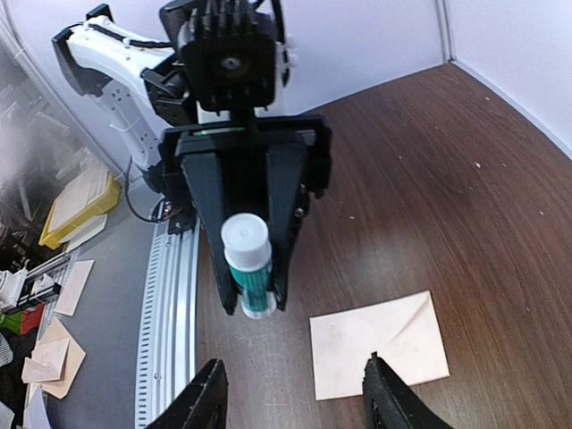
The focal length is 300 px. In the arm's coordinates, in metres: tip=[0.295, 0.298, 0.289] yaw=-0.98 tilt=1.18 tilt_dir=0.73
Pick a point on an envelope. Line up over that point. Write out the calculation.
Envelope: pixel (398, 328)
Spot straight below the gripper: (376, 414)
Offset right in the image ≈ 0.039 m
Offset up in the image ≈ 0.101 m
Image right, in the arm's axes = (cos(yaw), sin(yaw)) = (cos(-0.98), sin(-0.98)) = (0.557, -0.830)
Image up, in the arm's axes = (-sin(yaw), cos(yaw)) = (0.830, 0.557)
Move = offset right · image right + offset up · image up = 0.039 · (0.557, -0.830) + 0.101 · (0.830, 0.557) = (0.106, 0.024) m
Goal = tip + move = (0.295, 0.298) + (0.106, 0.024) = (0.401, 0.322) m
Distance to move = √(0.106² + 0.024²) = 0.109 m
Lined up before moving (within 0.02 m)? 0.109 ≥ 0.02, so no
